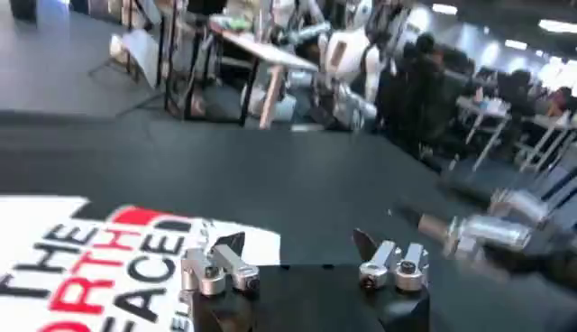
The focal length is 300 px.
### Could you tell me how far apart the printed shirt seen at 81,270 and the spot at 83,74 really are in metres? Round it. Tell me briefly.
3.2 meters

### So how far away from us is the printed shirt seen at 81,270 in this picture in metres? Round it. Answer in a sentence.
I'd say 0.3 meters.

### What's the z-distance of the spot at 115,106 from the camera in metres? Round it. Answer in a sentence.
It's roughly 2.4 meters from the lens.

